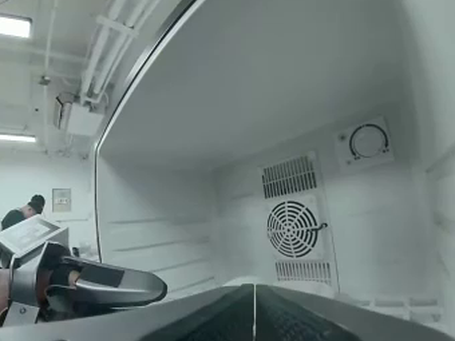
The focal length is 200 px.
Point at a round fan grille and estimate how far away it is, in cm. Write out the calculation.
Pixel: (297, 230)
Edge pixels: (272, 209), (313, 249)
Size in pixels = sqrt((313 - 272)^2 + (249 - 209)^2) = 57 px
True size: about 8.2 cm
Depth = focal length * true size / size in pixels = 200 * 8.2 / 57 = 28.8 cm
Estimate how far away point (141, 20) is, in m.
1.30
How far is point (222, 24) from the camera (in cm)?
10.7
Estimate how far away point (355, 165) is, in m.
0.23
